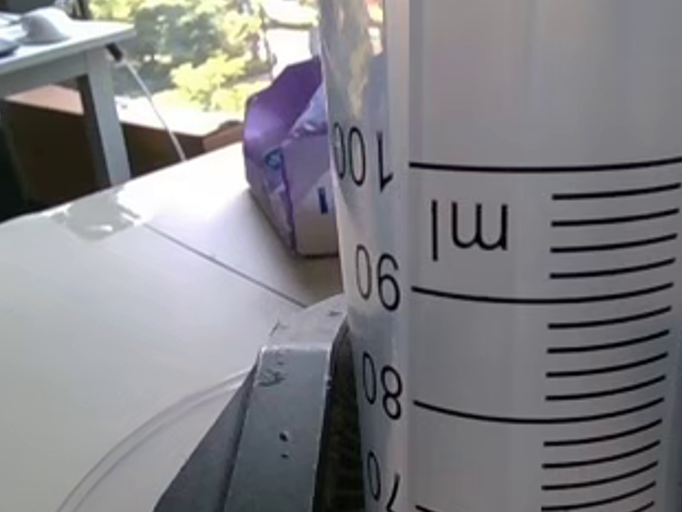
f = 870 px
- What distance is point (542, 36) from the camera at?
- 63 mm
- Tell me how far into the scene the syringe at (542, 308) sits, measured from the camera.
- 68 mm
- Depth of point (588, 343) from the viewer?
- 69 mm
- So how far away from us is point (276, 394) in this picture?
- 79 mm
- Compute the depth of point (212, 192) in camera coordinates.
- 557 mm
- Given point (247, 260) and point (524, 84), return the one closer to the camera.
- point (524, 84)
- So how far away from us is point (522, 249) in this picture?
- 67 mm
